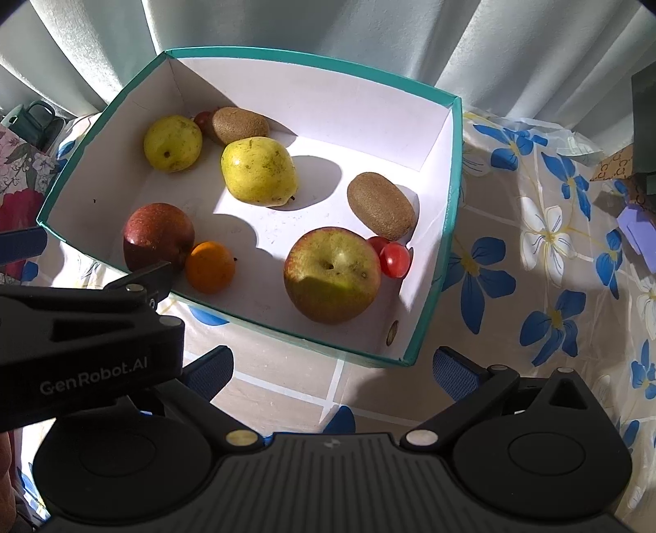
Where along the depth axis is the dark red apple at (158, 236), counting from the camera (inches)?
8.0 in
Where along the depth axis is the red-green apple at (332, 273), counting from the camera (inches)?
8.0 in
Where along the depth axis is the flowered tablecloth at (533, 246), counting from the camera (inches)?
11.1 in
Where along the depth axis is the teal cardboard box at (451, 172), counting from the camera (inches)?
7.2 in
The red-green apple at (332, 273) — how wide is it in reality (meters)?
0.068 m
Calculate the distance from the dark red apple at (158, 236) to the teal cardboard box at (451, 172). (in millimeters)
215 mm
